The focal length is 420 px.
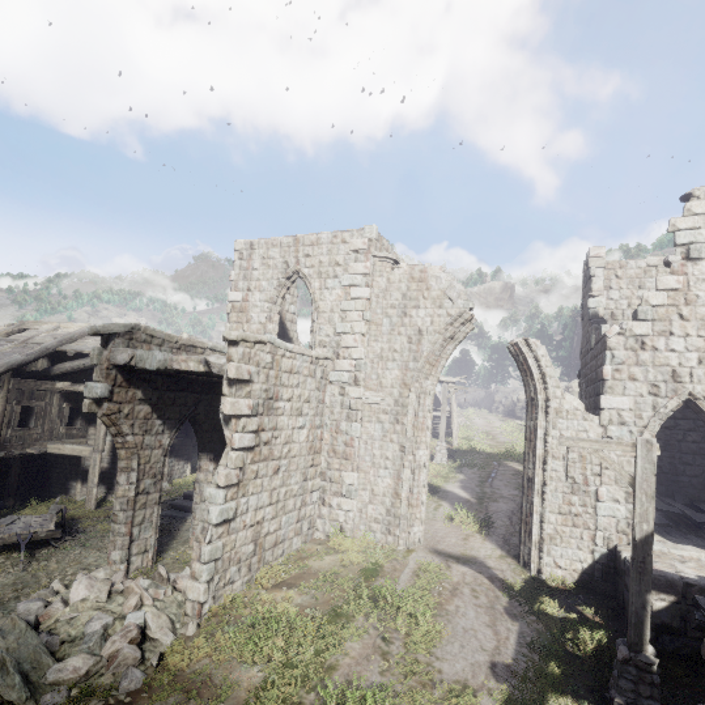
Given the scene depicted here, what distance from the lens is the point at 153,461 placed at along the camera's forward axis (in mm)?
11788

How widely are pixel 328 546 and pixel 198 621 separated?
4.93 m

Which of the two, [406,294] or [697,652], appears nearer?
[697,652]

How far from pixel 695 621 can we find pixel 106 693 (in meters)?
10.1

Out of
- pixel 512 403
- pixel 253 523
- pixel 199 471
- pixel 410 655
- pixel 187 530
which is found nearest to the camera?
pixel 410 655

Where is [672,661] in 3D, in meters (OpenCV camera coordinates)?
(6.64, 6.40, 8.18)

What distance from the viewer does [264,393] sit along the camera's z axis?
11.2 meters

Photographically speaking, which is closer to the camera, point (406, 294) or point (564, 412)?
point (564, 412)

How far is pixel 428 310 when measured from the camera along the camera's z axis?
13.9 metres

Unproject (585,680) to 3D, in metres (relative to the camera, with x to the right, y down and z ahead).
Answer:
(4.39, 6.19, 7.44)

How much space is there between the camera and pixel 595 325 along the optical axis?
46.3 ft

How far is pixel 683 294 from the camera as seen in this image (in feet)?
36.8

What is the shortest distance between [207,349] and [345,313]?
4.75 metres

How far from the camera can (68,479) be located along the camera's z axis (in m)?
20.7

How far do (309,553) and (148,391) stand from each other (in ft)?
21.9

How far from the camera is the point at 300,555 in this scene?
40.9ft

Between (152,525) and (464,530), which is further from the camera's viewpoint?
(464,530)

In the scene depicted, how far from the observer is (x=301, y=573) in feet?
37.3

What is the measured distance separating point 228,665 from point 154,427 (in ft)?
21.2

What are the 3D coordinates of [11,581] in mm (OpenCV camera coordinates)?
(-9211, 6195, 11093)

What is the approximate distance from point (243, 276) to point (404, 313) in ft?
22.0

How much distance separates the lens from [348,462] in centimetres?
1374

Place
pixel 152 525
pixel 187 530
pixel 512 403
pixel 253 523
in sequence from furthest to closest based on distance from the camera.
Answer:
pixel 512 403
pixel 187 530
pixel 152 525
pixel 253 523
